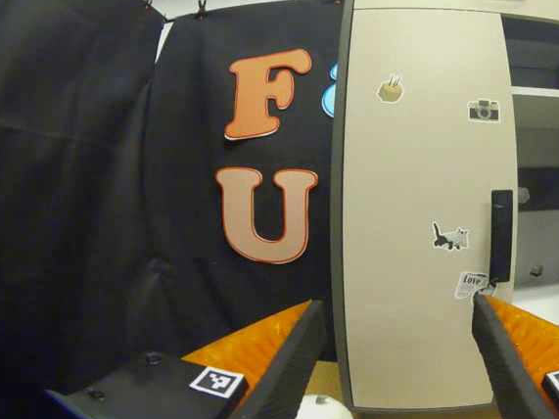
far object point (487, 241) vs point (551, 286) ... point (551, 286)
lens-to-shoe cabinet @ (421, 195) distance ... 0.40 m
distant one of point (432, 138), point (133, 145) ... point (133, 145)
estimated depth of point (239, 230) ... 1.01 m
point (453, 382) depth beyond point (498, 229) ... 0.08 m
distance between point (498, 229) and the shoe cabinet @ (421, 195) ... 0.12 m
